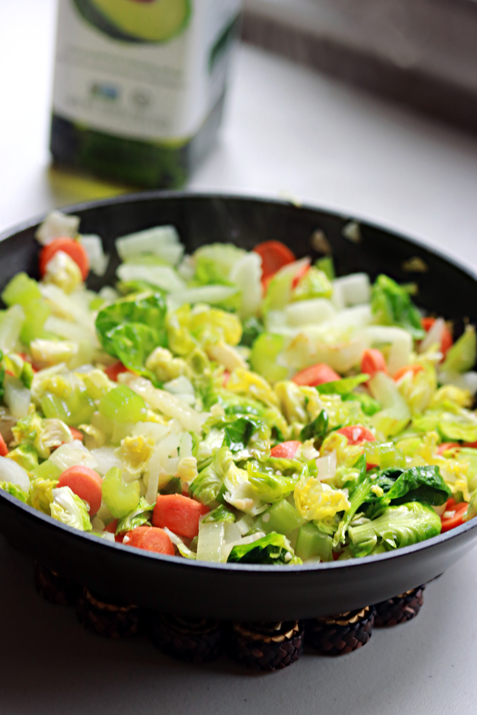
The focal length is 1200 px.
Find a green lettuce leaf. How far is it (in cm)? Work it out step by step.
Location: (397, 527)
Edges: (350, 538), (439, 517)
Size in pixels = √((439 − 350)² + (538 − 517)²) = 91 px
True size ≈ 4.5 cm
Depth = focal length × true size / size in pixels = 1200 × 4.5 / 91 = 59.3 cm
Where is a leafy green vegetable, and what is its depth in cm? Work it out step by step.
Location: (393, 490)
Edges: (350, 502), (440, 477)
Size in pixels = √((440 − 350)² + (502 − 477)²) = 93 px
True size ≈ 4.8 cm
Depth = focal length × true size / size in pixels = 1200 × 4.8 / 93 = 61.9 cm
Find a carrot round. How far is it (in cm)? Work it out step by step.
Location: (179, 514)
Edges: (154, 507), (198, 520)
Size in pixels = √((198 − 154)² + (520 − 507)²) = 46 px
True size ≈ 2.3 cm
Depth = focal length × true size / size in pixels = 1200 × 2.3 / 46 = 60.0 cm
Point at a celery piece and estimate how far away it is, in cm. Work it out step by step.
Location: (279, 519)
Edges: (253, 525), (299, 514)
Size in pixels = √((299 − 253)² + (525 − 514)²) = 47 px
True size ≈ 2.3 cm
Depth = focal length × true size / size in pixels = 1200 × 2.3 / 47 = 58.7 cm
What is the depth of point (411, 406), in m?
0.722
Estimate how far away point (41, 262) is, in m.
0.764
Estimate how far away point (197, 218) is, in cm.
81.9
